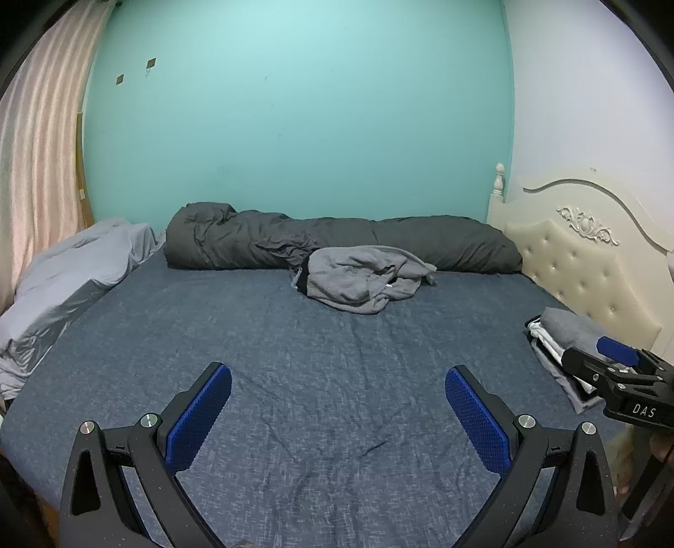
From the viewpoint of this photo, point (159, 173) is 114 cm away.
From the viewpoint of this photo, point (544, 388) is 51 cm away.
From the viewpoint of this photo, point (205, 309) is 77 cm away.
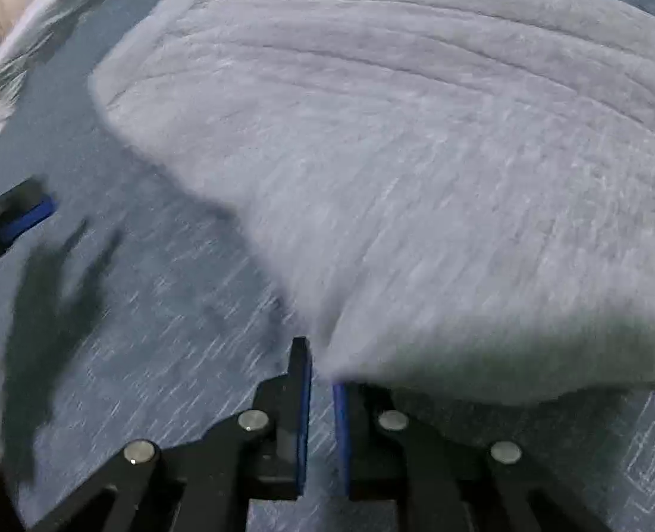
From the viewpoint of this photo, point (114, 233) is 23 cm away.
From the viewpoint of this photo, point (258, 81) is 17 cm away.
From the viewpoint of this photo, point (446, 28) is 15 cm away.
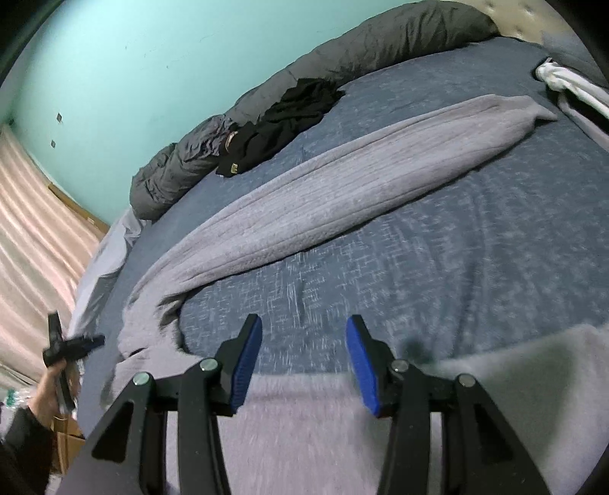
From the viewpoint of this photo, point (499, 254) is 14 cm away.
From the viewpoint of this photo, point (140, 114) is 89 cm away.
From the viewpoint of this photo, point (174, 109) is 91 cm away.
